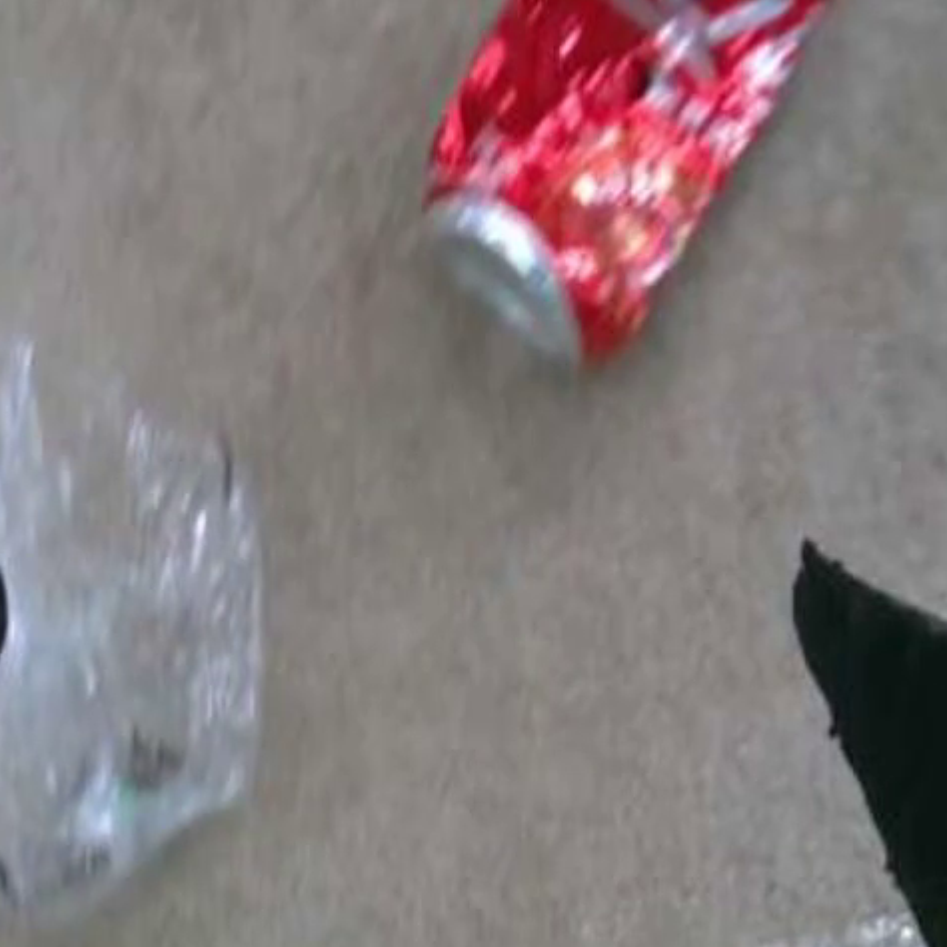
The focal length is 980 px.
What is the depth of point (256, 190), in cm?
32.7
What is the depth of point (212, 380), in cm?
32.3
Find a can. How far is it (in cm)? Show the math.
Pixel: (626, 108)
Edges: (505, 1), (746, 150)
Size in pixels = sqrt((746 - 505)^2 + (150 - 1)^2) = 283 px
True size ≈ 7.4 cm
Distance = focal length * true size / size in pixels = 980 * 7.4 / 283 = 25.6 cm
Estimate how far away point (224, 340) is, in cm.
32.4
